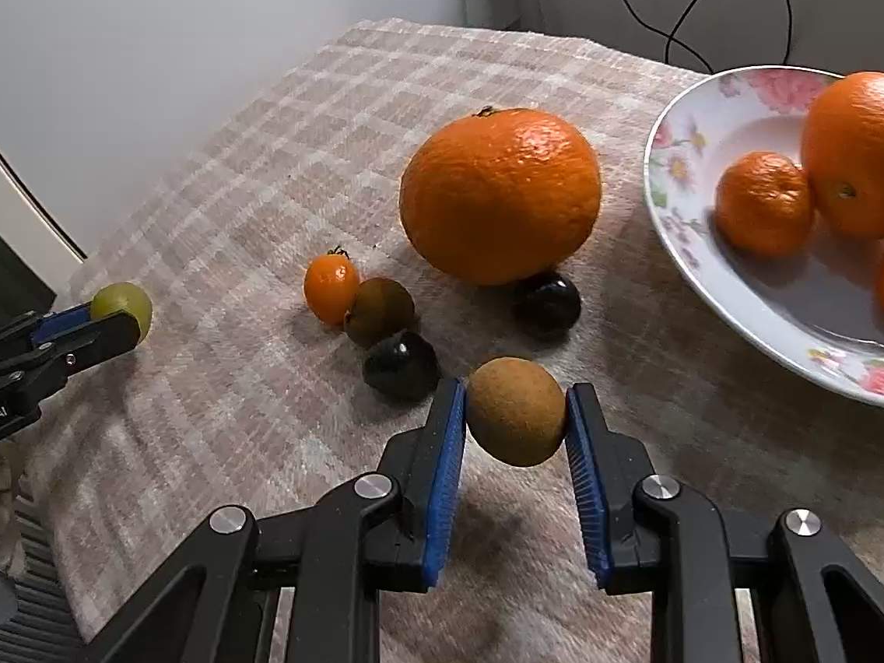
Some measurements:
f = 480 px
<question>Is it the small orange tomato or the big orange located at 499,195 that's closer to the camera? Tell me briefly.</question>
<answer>The big orange, I think.</answer>
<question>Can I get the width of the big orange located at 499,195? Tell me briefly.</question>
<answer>Approximately 7.1 cm.</answer>
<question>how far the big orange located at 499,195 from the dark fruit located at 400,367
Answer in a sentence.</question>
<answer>The distance is about 6.4 cm.</answer>
